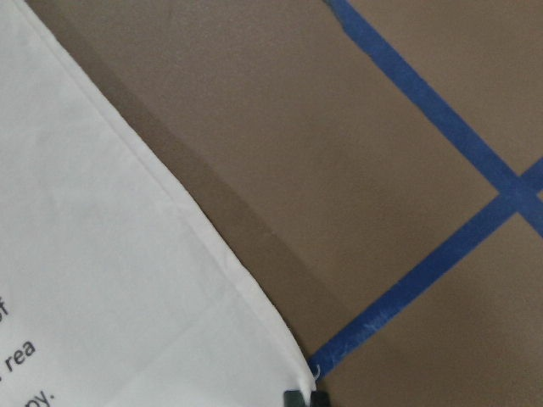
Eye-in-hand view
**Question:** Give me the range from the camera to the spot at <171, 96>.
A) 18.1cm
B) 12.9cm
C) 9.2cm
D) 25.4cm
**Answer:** A)

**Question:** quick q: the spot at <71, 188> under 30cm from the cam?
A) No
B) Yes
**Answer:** B)

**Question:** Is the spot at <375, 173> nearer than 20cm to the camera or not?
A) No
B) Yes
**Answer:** B)

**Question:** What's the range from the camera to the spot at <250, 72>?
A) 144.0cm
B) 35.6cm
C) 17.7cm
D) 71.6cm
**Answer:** C)

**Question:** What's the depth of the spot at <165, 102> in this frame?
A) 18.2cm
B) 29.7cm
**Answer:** A)

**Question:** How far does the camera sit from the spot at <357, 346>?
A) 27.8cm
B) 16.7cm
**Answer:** B)

